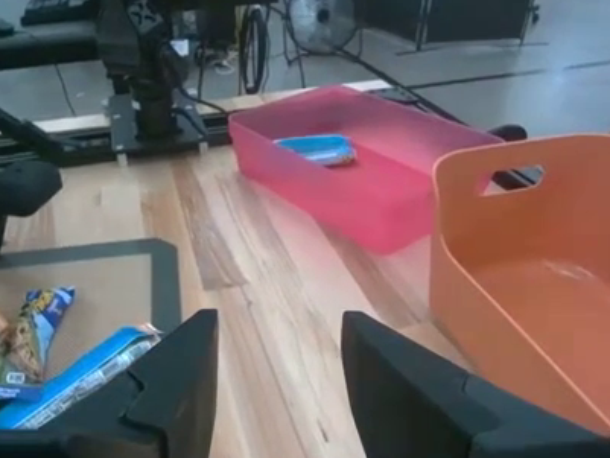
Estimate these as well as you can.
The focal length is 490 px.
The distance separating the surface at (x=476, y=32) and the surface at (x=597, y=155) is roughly 423 cm.
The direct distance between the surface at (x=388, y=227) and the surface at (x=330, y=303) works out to 9 cm.
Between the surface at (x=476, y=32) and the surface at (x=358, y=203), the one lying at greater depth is the surface at (x=476, y=32).
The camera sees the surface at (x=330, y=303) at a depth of 42 cm.
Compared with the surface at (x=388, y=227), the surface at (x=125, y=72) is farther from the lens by 13 cm.
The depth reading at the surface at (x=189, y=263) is 45 cm.
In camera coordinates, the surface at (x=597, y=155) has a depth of 42 cm.
